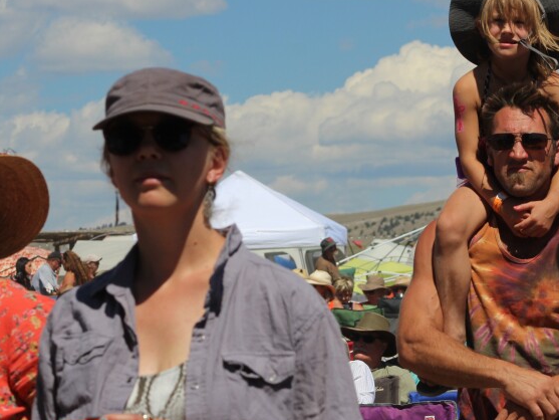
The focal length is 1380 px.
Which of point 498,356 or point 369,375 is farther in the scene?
point 369,375

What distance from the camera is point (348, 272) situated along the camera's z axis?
92.6 feet

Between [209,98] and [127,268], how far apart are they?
522 mm

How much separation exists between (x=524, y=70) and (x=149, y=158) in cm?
255

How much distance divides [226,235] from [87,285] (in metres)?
0.41

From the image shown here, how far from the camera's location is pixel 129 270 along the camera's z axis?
3827 millimetres

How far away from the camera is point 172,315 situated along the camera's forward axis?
3677 mm

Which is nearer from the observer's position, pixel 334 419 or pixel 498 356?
pixel 334 419

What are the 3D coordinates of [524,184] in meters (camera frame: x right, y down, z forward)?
(0.96, -0.10, 5.39)

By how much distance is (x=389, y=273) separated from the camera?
111 ft

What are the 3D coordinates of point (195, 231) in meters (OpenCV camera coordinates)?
(-0.23, 0.06, 3.79)

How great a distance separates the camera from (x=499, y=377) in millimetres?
5210

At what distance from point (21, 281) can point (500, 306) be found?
14.9 metres

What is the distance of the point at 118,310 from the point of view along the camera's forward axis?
3726 mm

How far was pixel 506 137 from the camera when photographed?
215 inches

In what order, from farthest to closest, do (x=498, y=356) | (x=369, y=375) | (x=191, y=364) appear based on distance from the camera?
(x=369, y=375), (x=498, y=356), (x=191, y=364)

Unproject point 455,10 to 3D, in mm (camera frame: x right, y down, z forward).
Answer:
(765, -867, 6016)

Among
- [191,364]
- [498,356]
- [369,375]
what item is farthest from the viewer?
[369,375]

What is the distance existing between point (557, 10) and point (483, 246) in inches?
44.6

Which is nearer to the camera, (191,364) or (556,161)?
(191,364)

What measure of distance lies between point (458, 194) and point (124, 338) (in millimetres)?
2294

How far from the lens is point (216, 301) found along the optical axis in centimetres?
364

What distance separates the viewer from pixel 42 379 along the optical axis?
3773 millimetres
